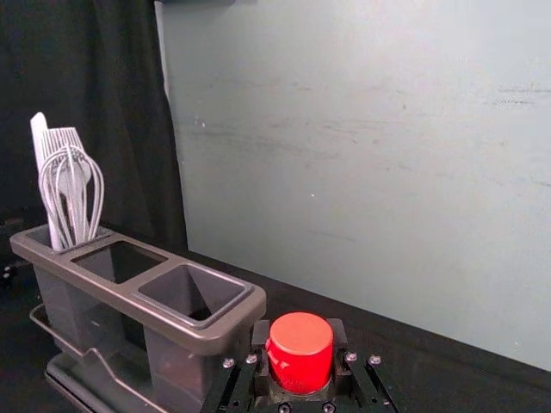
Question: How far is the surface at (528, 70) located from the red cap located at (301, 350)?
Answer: It's about 61.9 cm.

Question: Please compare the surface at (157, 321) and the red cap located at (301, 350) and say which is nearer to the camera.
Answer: Going with the red cap located at (301, 350).

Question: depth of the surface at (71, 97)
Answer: That's 77.9 cm.

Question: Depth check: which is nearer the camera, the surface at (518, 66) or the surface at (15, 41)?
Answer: The surface at (518, 66) is nearer the lens.

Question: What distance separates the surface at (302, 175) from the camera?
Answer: 79.0 cm or so.

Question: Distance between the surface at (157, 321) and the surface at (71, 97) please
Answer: About 77.8 cm, straight-line.

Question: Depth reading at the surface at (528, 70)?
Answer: The depth is 52.9 cm.

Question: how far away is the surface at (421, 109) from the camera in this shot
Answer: Depth: 62.4 cm.

